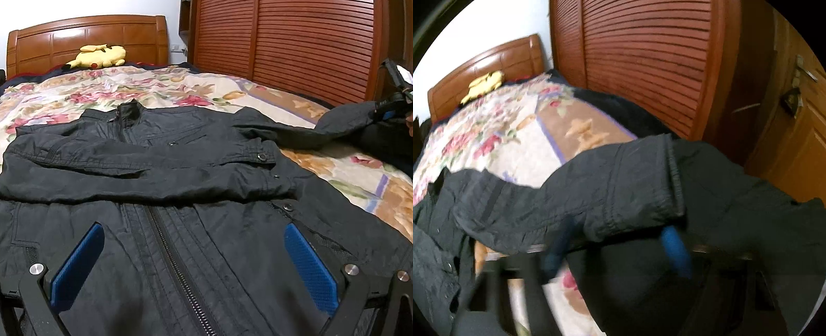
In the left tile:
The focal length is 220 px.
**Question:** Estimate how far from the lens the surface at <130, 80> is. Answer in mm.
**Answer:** 1015mm or so.

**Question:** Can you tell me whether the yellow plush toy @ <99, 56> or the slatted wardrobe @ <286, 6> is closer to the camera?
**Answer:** The slatted wardrobe sits closer.

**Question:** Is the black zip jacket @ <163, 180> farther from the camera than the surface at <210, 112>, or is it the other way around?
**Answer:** That would be the surface at <210, 112>.

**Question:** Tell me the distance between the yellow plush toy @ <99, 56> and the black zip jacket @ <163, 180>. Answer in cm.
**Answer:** 136.2cm or so.

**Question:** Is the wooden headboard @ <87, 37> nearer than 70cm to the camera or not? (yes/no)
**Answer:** No.

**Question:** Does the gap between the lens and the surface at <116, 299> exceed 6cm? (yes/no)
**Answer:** Yes.

